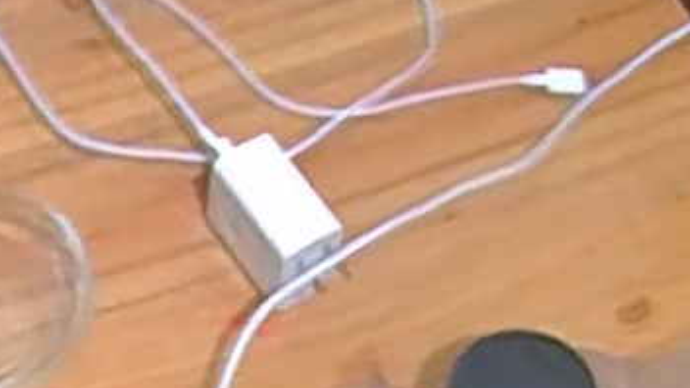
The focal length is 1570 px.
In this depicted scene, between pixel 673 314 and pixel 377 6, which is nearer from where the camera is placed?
pixel 673 314

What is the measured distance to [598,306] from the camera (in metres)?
0.633

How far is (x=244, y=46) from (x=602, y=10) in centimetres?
16.1

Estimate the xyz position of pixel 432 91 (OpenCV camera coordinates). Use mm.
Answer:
(37, -44, 673)

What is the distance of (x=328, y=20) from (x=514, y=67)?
0.086m

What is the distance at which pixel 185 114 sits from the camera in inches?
26.42

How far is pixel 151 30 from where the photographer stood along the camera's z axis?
68.8cm

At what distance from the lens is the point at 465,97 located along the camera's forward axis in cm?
67.2

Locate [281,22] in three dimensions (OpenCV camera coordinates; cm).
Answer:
(-2.9, -7.7, 70.2)

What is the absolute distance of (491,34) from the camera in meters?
0.702

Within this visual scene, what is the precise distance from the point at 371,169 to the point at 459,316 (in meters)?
0.076

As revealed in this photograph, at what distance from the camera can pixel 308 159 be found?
65.9cm

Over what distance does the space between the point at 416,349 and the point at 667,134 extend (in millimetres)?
149

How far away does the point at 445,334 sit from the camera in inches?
24.49

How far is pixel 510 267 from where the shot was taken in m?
0.638

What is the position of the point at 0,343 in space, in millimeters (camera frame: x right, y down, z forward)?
(-133, 58, 598)

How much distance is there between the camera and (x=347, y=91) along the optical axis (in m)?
0.689

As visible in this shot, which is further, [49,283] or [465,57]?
[465,57]

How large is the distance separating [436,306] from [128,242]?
0.417 ft

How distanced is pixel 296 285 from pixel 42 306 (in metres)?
0.104
